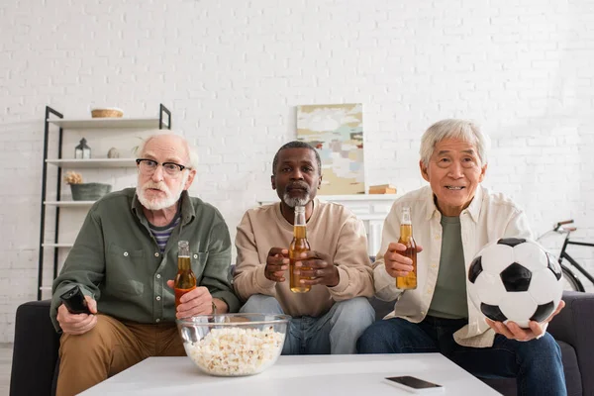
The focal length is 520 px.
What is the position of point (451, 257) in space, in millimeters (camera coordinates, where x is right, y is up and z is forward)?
(570, -220, 1907)

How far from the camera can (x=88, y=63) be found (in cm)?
474

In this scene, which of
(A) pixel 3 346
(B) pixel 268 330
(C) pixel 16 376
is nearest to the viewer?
(B) pixel 268 330

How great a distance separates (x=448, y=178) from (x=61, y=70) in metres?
4.11

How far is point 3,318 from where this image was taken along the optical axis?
14.9ft

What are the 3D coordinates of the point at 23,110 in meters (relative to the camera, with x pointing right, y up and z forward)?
(-2.49, 0.80, 4.72)

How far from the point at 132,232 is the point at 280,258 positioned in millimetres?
627

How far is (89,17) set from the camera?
15.6 feet

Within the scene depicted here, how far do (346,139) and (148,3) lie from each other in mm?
2210

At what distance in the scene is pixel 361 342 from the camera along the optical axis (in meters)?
1.77

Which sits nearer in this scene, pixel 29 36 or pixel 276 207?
pixel 276 207

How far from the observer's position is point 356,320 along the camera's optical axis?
180cm

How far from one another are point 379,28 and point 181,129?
1.98 metres

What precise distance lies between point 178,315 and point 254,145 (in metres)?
3.06

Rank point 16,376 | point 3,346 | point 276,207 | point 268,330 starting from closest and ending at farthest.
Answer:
point 268,330, point 16,376, point 276,207, point 3,346

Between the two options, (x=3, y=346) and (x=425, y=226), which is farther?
(x=3, y=346)

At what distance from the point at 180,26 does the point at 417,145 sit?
239 centimetres

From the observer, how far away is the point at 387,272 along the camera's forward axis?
1.74 meters

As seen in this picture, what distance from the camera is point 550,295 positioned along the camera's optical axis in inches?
52.6

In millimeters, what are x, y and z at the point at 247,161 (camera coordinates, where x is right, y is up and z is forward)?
(-443, 320, 4598)

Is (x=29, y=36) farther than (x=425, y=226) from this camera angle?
Yes

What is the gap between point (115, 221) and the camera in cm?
200

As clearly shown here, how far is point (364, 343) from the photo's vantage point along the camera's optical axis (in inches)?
69.0
